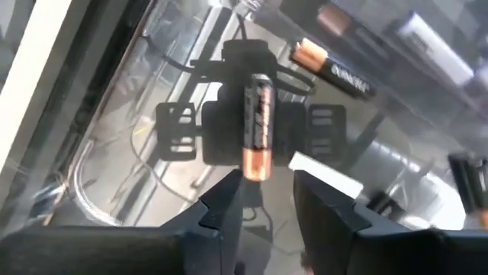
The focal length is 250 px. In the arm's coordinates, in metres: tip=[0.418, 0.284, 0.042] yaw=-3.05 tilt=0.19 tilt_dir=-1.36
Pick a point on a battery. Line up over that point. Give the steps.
Battery: at (260, 92)
Where the gripper would land: (267, 174)
Error right in the image ~ -0.004 m
Error up in the image ~ 0.040 m
Image right, in the arm's axes = (cos(yaw), sin(yaw)) = (cos(-3.05), sin(-3.05)) = (-0.996, -0.091)
Image up, in the arm's axes = (-sin(yaw), cos(yaw)) = (0.091, -0.996)
Move = error right * image right + error up * image up = -0.004 * (-0.996, -0.091) + 0.040 * (0.091, -0.996) = (0.008, -0.039) m
Goal = tip + move = (0.418, 0.284) + (0.008, -0.039) = (0.426, 0.245) m
Length of the move = sqrt(0.008**2 + (-0.039)**2) = 0.040 m
Lined up already (within 0.02 m)? 0.040 >= 0.02, so no
